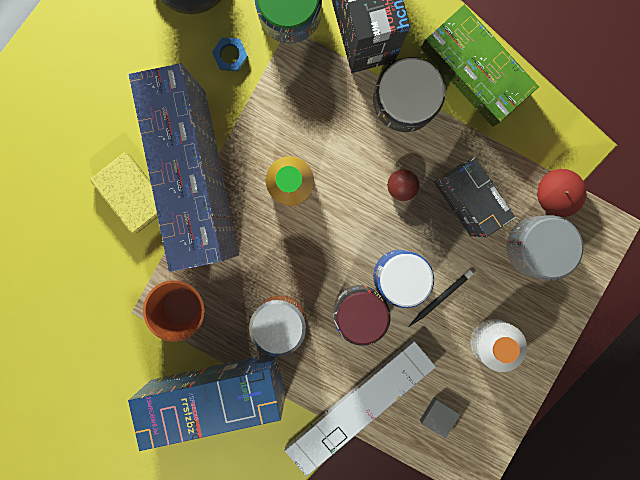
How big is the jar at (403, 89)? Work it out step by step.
Actual size ≈ 8.0 cm
Endpoints: (384, 70), (432, 118)
Size in the image = sqrt((432 - 384)^2 + (118 - 70)^2) = 68 px
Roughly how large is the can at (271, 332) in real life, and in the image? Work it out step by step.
Actual size ≈ 7.1 cm
Endpoints: (257, 347), (299, 305)
Size in the image = sqrt((299 - 257)^2 + (347 - 305)^2) = 59 px
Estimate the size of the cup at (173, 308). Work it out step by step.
Actual size ≈ 7.3 cm
Endpoints: (173, 280), (173, 341)
Size in the image = 341 - 280 = 61 px
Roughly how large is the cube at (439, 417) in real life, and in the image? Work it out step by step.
Actual size ≈ 3.8 cm
Endpoints: (426, 409), (452, 425)
Size in the image = sqrt((452 - 426)^2 + (425 - 409)^2) = 31 px
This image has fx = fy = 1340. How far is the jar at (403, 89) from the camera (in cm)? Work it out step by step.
Distance from the camera = focal length * actual size / size in the image = 1340 * 8.0 / 68 = 157.6 cm
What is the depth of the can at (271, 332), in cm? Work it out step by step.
Distance from the camera = focal length * actual size / size in the image = 1340 * 7.1 / 59 = 161.3 cm
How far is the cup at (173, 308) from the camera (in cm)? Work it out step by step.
Distance from the camera = focal length * actual size / size in the image = 1340 * 7.3 / 61 = 160.4 cm
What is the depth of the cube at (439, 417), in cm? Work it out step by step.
Distance from the camera = focal length * actual size / size in the image = 1340 * 3.8 / 31 = 164.3 cm
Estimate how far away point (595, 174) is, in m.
2.490
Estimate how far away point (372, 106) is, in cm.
168.0
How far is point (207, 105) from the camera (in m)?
1.659
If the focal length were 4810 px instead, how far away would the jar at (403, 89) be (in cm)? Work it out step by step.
Distance from the camera = focal length * actual size / size in the image = 4810 * 8.0 / 68 = 565.9 cm
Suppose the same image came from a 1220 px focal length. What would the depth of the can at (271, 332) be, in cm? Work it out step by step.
Distance from the camera = focal length * actual size / size in the image = 1220 * 7.1 / 59 = 146.8 cm
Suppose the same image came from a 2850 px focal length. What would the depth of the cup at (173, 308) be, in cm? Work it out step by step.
Distance from the camera = focal length * actual size / size in the image = 2850 * 7.3 / 61 = 341.1 cm
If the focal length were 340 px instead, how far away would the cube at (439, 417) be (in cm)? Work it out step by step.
Distance from the camera = focal length * actual size / size in the image = 340 * 3.8 / 31 = 41.7 cm
